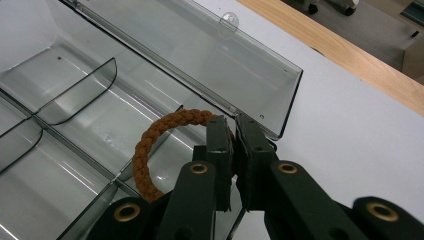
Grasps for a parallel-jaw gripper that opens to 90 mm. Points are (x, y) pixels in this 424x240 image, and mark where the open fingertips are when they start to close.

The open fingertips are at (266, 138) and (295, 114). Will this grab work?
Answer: No

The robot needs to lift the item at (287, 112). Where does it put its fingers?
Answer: [[269, 84], [314, 108]]

